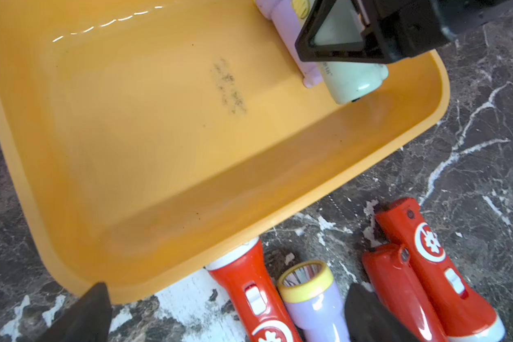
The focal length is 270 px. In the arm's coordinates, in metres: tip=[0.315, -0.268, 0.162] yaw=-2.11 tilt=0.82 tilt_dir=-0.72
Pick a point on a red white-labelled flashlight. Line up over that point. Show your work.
Red white-labelled flashlight: at (239, 272)
Going straight down, the gripper lands at: (204, 272)
Offset right in the image ≈ 0.028 m
Offset up in the image ≈ -0.003 m
Image right, in the arm's axes = (cos(yaw), sin(yaw)) = (cos(-2.11), sin(-2.11)) = (-0.513, -0.858)
Image up, in the arm's axes = (-sin(yaw), cos(yaw)) = (0.858, -0.513)
Move = offset right × image right + offset up × image up = 0.028 × (-0.513, -0.858) + (-0.003) × (0.858, -0.513) = (-0.017, -0.022) m
New position = tip + move = (0.315, -0.268) + (-0.017, -0.022) = (0.298, -0.290) m
Length of the move = √((-0.017)² + (-0.022)²) = 0.028 m
Lined up to begin with (within 0.02 m)? 0.028 ≥ 0.02, so no
